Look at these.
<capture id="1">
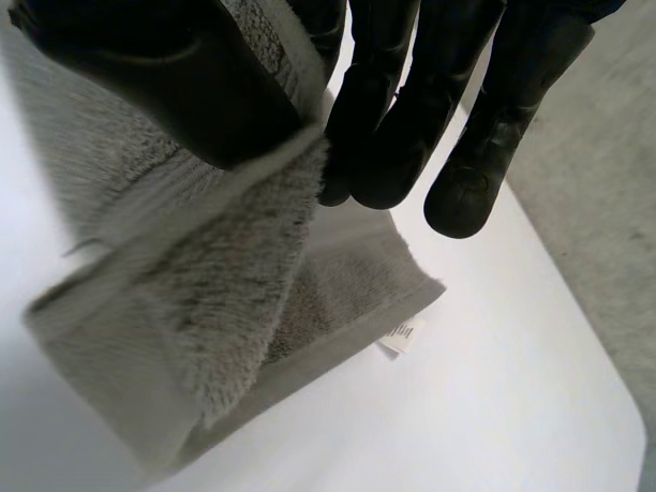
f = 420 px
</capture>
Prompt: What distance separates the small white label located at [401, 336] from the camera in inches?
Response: 12.7 in

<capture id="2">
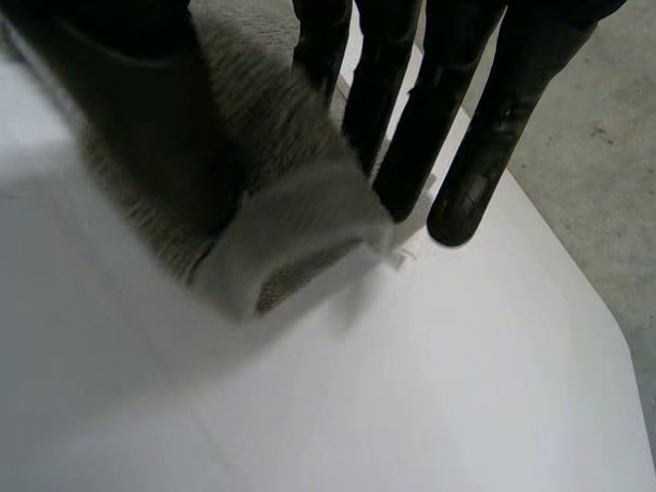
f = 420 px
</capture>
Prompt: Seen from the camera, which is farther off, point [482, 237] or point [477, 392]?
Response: point [482, 237]

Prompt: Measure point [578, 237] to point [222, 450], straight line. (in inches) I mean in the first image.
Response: 22.3 in

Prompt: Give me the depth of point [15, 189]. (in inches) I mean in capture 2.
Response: 4.1 in

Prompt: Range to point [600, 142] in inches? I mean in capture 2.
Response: 19.7 in

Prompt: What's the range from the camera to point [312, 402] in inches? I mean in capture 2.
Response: 5.3 in

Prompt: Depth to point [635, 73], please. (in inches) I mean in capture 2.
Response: 18.3 in

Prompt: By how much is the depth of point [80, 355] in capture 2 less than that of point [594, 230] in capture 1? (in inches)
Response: 18.9 in

